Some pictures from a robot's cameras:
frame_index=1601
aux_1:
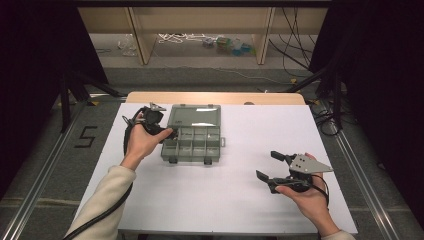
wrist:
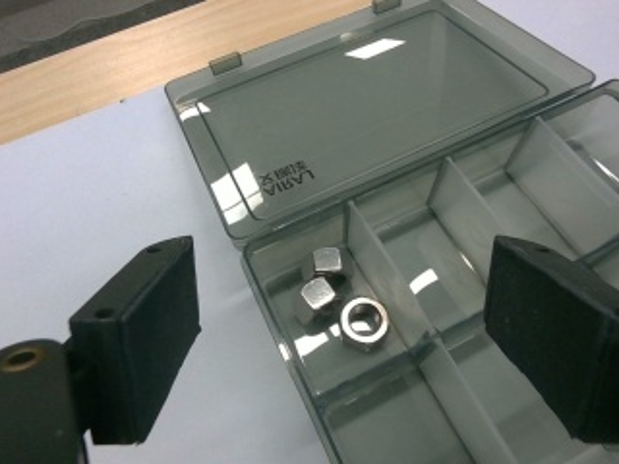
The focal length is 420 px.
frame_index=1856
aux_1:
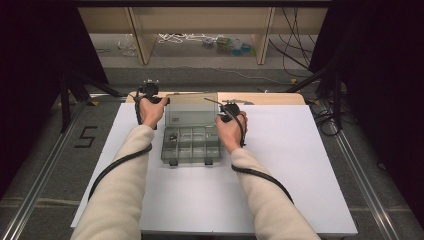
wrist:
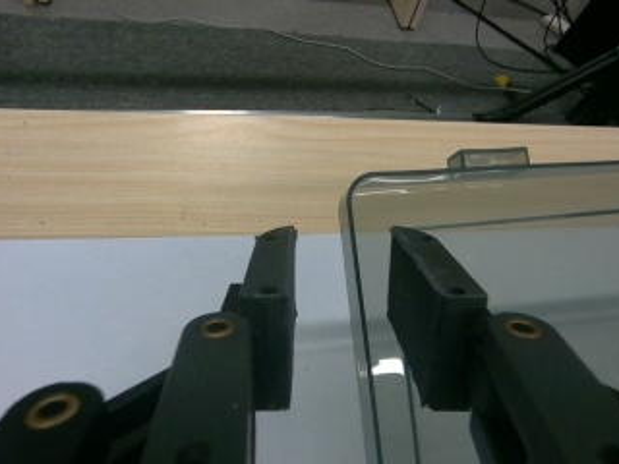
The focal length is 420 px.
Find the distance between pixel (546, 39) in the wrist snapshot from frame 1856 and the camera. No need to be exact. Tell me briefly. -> 156 centimetres or so.
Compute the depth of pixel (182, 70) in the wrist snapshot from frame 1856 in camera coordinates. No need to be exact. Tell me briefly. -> 118 centimetres, roughly.
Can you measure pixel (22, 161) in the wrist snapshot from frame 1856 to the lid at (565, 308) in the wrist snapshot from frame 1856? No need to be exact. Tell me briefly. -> Close to 28 centimetres.
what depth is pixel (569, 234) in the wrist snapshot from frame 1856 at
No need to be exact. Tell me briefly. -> Approximately 22 centimetres.
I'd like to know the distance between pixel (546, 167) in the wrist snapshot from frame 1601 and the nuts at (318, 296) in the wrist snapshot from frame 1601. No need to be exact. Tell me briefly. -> About 12 centimetres apart.
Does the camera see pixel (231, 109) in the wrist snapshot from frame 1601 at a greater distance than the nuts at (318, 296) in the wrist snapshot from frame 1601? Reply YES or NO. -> YES
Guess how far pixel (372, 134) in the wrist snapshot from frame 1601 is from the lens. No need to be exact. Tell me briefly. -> About 25 centimetres from the camera.
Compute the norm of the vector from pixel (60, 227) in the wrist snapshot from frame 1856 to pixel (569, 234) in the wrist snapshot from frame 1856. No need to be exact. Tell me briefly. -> Looks like 26 centimetres.
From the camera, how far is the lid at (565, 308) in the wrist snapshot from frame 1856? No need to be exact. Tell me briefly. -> Close to 20 centimetres.
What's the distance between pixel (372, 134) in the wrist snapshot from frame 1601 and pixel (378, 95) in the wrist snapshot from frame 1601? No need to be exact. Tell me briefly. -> Approximately 3 centimetres.
